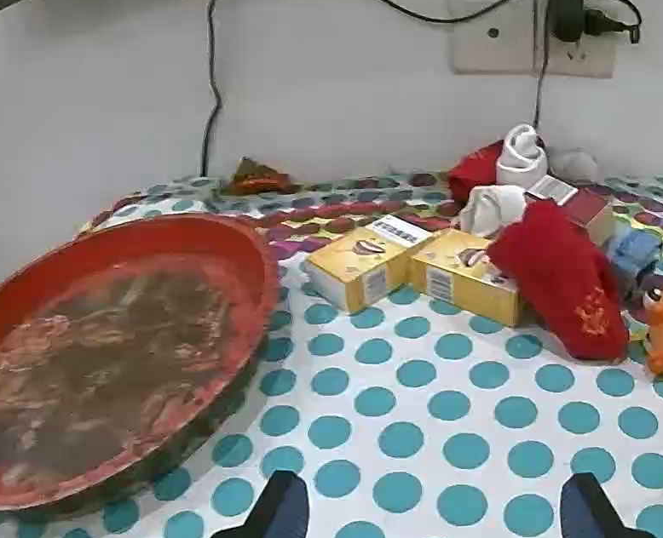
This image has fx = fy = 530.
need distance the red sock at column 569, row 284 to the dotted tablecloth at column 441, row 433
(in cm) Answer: 11.9 cm
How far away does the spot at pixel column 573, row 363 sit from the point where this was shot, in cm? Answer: 29.9 cm
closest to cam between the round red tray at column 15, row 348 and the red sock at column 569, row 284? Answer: the red sock
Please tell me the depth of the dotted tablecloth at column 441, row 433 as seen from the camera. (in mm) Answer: 273 mm
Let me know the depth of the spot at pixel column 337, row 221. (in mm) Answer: 512 mm
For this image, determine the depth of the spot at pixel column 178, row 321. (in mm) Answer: 408 mm
